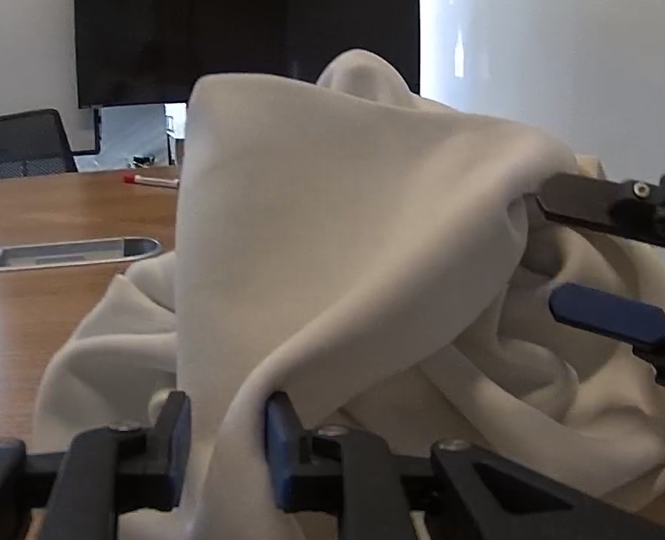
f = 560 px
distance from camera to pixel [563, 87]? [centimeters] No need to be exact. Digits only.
153
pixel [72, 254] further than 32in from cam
no
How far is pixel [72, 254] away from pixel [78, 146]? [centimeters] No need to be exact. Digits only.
120
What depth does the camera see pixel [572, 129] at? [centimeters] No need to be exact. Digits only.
153
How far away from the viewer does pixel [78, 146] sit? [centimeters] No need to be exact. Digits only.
153
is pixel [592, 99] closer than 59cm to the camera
no
